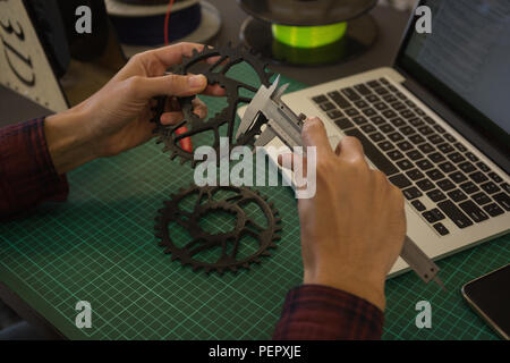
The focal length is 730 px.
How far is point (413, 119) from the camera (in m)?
0.81
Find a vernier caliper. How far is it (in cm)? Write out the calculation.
Position in the image: (292, 137)
Edge pixels: (252, 101), (442, 285)
Size in pixels = √((442 - 252)² + (285 - 101)²) = 264 px
Physical size ≈ 22.9 cm
Depth = focal length · physical size / size in pixels = 730 · 22.9 / 264 = 63.3 cm
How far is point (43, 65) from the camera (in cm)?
81.5
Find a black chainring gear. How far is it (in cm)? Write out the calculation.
Position in the image: (218, 238)
Edge pixels: (155, 227), (280, 228)
Size in pixels = √((280 - 155)² + (228 - 227)²) = 125 px
Physical size ≈ 12.5 cm
Depth = focal length · physical size / size in pixels = 730 · 12.5 / 125 = 73.0 cm
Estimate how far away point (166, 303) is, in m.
0.67
